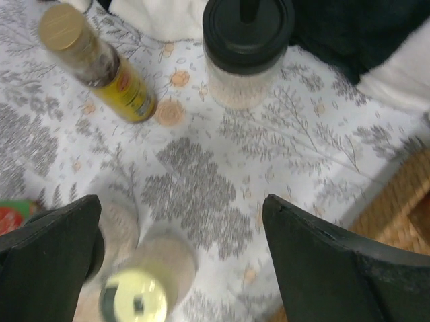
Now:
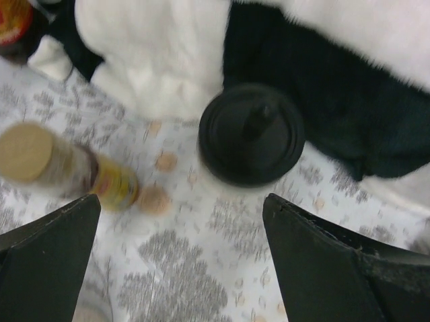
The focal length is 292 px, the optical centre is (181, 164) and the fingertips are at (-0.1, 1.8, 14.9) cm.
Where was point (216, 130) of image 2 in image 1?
[217, 22]
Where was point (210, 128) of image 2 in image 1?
[212, 23]
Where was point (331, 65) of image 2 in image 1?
out of view
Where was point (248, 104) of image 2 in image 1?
out of view
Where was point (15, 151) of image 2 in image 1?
[55, 24]
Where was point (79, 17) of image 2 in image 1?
out of view
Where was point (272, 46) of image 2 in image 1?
out of view
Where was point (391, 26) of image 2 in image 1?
out of view
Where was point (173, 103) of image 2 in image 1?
[185, 22]
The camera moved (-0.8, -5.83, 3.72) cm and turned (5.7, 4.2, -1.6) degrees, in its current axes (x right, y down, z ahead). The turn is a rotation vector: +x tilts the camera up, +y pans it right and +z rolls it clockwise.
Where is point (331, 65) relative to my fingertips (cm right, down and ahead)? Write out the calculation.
Same point in image 1: out of view, so can't triangulate
Depth by eye ≈ 15.6 cm
Right of the camera = (x - centre x) · depth / focal length = (331 - 181) · 15.6 / 292 = 8.0 cm
Down from the camera = (y - centre y) · depth / focal length = (65 - 164) · 15.6 / 292 = -5.3 cm
From the fingertips = (right, down, depth) - fingertips = (8.0, -5.3, 15.6) - (-0.1, 1.8, 14.9) = (8.1, -7.1, 0.7) cm
If I closed now, would that point be between the fingertips? no
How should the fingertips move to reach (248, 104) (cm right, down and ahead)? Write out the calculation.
Same point in image 1: out of view, so can't triangulate
Depth by eye ≈ 16.9 cm
Right of the camera = (x - centre x) · depth / focal length = (248 - 181) · 16.9 / 292 = 3.9 cm
Down from the camera = (y - centre y) · depth / focal length = (104 - 164) · 16.9 / 292 = -3.5 cm
From the fingertips = (right, down, depth) - fingertips = (3.9, -3.5, 16.9) - (-0.1, 1.8, 14.9) = (4.0, -5.3, 2.0) cm
If I closed now, would that point be between the fingertips? no
